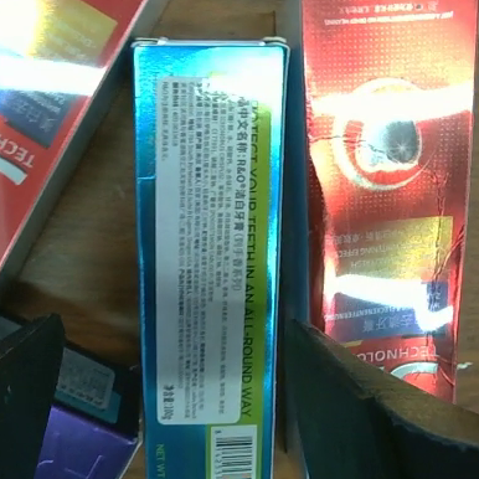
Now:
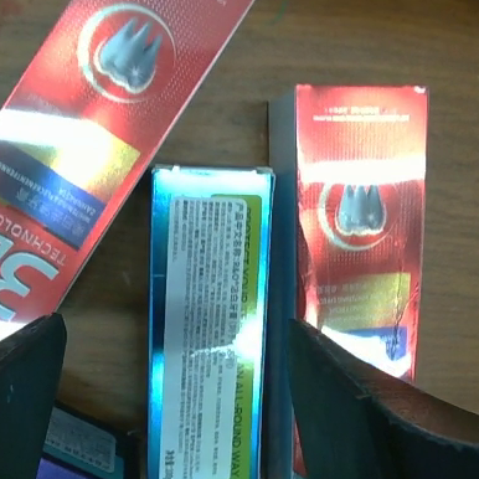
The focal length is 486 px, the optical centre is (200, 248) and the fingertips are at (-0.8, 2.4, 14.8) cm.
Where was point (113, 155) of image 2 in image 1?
[81, 26]
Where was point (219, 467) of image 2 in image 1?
[226, 405]
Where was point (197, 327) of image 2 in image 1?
[196, 240]
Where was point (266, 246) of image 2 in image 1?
[278, 140]
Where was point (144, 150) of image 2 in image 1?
[121, 19]
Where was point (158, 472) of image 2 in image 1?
[155, 409]
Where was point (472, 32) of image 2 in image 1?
out of view
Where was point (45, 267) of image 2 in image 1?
[10, 170]
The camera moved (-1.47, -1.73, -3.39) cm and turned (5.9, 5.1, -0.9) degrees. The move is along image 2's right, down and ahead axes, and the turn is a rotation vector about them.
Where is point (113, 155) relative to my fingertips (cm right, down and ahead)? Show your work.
Match in image 1: (81, 26)
Lens distortion: small
Without the rotation = (81, 26) rotated by (-5.9, -5.1, 0.9) degrees = (43, 77)
Disparity in y = 77 − 155 = -78 px
Pixels from centre = 77 − 248 = -171 px
Depth = (focal length × move down − pixels from centre × move ahead) / disparity = (486 × (-1.73) − (-171) × (-3.39)) / (-78) = (-840.78 − 579.69) / (-78) = -1420.47 / (-78) = 18.2 cm
Right of the camera = (x − centre x) × depth / focal length = (113 − 200) × 18.2 / 486 = -3.3 cm
Down from the camera = (y − centre y) × depth / focal length = (155 − 248) × 18.2 / 486 = -3.5 cm
From the fingertips = (right, down, depth) − fingertips = (-3.3, -3.5, 18.2) − (-0.8, 2.4, 14.8) = (-2.5, -5.9, 3.4) cm
Between the fingers? no
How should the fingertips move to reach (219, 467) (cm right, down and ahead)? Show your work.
Match in image 1: (226, 405)
Lens distortion: small
Without the rotation = (226, 405) rotated by (-5.9, -5.1, 0.9) degrees = (180, 462)
Disparity in x = 180 − 219 = -39 px
Pixels from centre = 180 − 200 = -20 px
Depth = (focal length × move right − pixels from centre × move ahead) / disparity = (486 × (-1.47) − (-20) × (-3.39)) / (-39) = (-714.42 − 67.8) / (-39) = -782.22 / (-39) = 20.1 cm
Right of the camera = (x − centre x) × depth / focal length = (219 − 200) × 20.1 / 486 = 0.8 cm
Down from the camera = (y − centre y) × depth / focal length = (467 − 248) × 20.1 / 486 = 9.1 cm
From the fingertips = (right, down, depth) − fingertips = (0.8, 9.1, 20.1) − (-0.8, 2.4, 14.8) = (1.6, 6.7, 5.3) cm
Between the fingers? no
